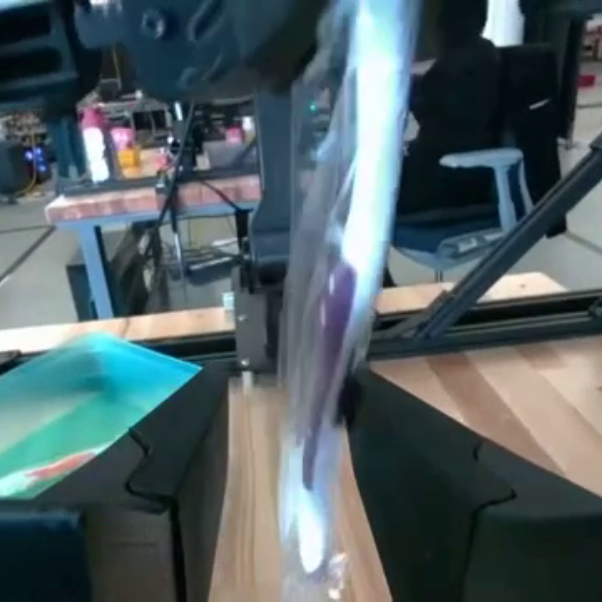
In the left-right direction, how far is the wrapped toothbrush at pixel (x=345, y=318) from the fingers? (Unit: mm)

Right 6 millimetres

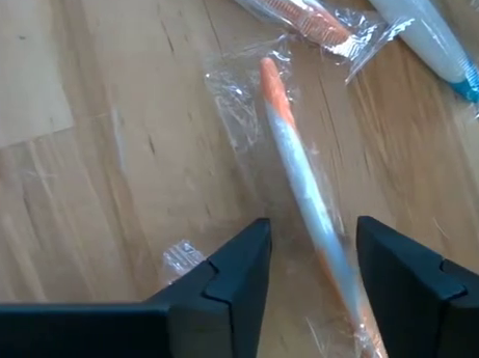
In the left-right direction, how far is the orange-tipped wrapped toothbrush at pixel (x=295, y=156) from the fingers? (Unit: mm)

Left 8 millimetres

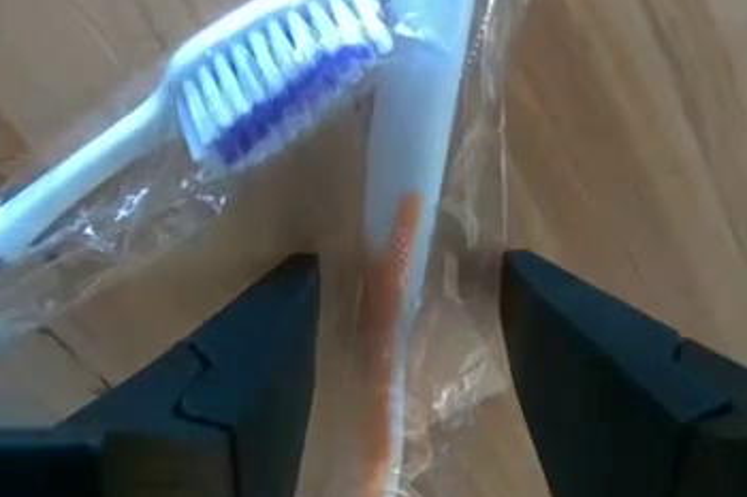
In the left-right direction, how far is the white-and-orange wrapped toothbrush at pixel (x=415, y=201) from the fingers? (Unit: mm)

Left 2 millimetres

